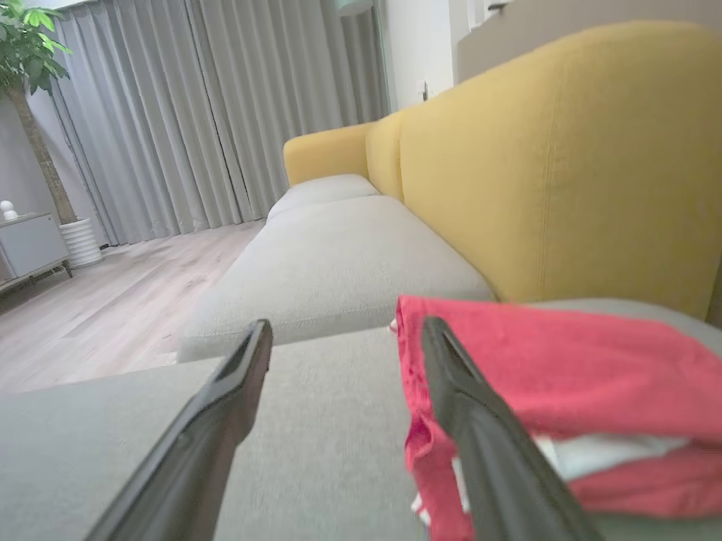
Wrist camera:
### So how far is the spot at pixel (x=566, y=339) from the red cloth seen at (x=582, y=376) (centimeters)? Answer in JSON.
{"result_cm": 3.0}

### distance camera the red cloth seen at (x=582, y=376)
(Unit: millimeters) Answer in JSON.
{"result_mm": 215}

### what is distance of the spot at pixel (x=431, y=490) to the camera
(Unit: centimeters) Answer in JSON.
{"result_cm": 19.3}

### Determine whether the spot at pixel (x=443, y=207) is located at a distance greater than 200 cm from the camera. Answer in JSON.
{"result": false}

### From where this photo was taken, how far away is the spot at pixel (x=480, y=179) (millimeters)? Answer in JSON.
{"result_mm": 697}

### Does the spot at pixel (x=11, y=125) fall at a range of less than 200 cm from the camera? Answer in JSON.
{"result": false}

